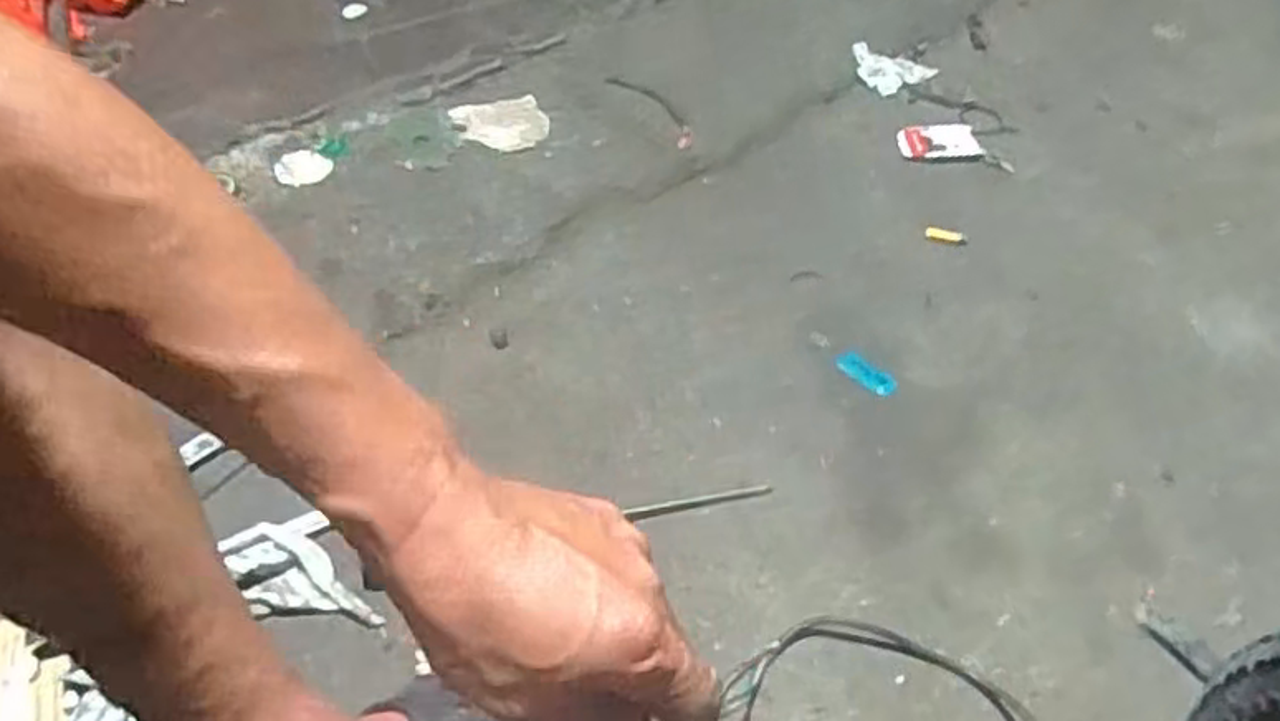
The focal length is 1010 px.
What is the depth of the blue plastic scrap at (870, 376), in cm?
85.6
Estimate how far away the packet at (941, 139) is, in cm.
104.1
